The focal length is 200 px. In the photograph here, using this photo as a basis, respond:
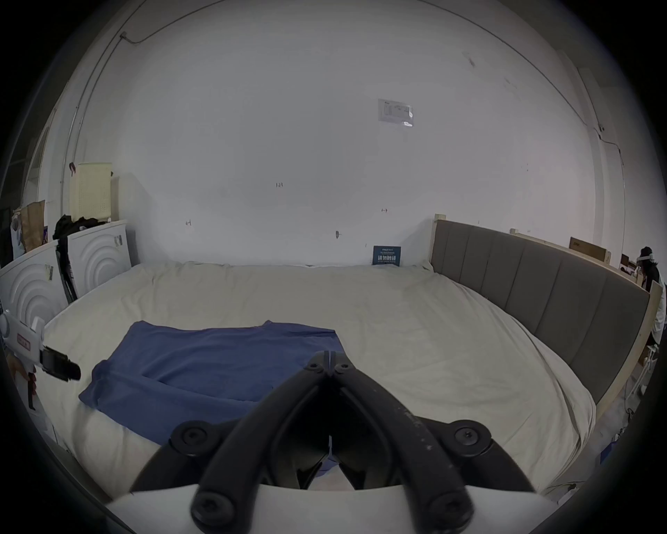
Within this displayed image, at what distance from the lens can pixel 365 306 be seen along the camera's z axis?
66.3 centimetres

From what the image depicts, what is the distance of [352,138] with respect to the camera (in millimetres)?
968

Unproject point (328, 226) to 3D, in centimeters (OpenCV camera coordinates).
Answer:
(-3.3, -23.4, 111.5)

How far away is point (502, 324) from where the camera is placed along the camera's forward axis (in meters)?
0.46

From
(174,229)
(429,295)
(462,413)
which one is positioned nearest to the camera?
(462,413)

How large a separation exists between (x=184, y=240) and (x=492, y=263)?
5.524 feet

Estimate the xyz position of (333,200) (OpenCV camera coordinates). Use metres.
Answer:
(-0.001, -0.379, 1.072)

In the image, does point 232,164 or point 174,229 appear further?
point 174,229

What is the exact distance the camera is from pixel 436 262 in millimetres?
1016

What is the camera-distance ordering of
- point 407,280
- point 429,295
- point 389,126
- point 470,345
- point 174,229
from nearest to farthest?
point 470,345 → point 429,295 → point 407,280 → point 389,126 → point 174,229

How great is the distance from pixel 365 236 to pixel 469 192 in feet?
2.68

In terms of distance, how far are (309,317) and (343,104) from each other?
1.15m

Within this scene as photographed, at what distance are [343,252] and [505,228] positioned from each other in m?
1.33

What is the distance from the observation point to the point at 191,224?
104.8 centimetres

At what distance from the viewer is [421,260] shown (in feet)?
3.96

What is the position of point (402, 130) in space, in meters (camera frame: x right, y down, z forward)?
(0.411, -0.823, 0.958)

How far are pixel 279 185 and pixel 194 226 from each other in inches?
24.70

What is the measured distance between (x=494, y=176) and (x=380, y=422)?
1.71 meters

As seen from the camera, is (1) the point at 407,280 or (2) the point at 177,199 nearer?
(1) the point at 407,280

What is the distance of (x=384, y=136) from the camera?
96.9 cm

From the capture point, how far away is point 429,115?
36.22 inches

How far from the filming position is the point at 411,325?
1.779 ft

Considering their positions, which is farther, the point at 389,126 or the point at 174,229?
the point at 174,229
